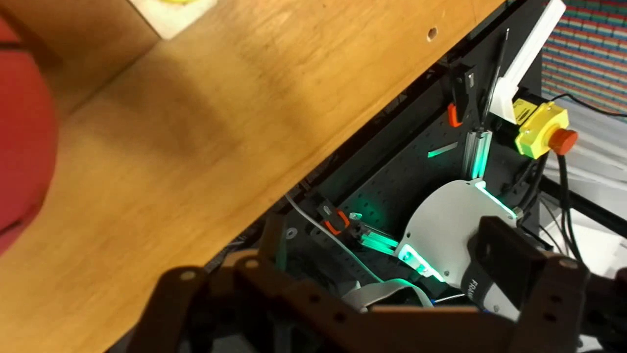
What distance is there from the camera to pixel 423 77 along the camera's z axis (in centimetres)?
47.2

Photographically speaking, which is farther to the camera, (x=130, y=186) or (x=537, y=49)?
(x=537, y=49)

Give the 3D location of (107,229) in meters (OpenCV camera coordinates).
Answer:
(-0.129, 0.031, 0.224)

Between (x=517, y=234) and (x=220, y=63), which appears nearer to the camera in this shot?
(x=517, y=234)

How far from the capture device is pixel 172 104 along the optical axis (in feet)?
0.67

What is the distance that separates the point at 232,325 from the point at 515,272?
10.1 cm

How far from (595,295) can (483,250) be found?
0.05 m

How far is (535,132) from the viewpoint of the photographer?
54.4 centimetres

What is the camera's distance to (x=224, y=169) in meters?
0.24

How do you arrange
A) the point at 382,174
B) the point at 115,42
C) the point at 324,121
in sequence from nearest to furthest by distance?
the point at 115,42 < the point at 324,121 < the point at 382,174

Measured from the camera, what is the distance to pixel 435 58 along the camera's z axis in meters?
0.29

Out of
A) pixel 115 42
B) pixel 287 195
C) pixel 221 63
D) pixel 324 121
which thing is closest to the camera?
pixel 115 42

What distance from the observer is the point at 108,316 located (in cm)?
26.0

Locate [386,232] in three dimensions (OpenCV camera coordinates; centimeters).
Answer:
(11.6, 8.7, 58.0)

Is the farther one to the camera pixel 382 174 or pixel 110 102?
pixel 382 174

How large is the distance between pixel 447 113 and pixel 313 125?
11.82 inches

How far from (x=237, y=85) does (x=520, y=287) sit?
17.7cm

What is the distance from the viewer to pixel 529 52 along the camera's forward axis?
0.52m

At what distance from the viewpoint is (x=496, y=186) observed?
0.71 metres

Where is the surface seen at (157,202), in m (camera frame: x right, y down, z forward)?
(-0.102, 0.015, 0.232)

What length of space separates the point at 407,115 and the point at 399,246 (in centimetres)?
21.1

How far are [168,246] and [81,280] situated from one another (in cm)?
5.6

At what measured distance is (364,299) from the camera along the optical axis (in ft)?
1.56
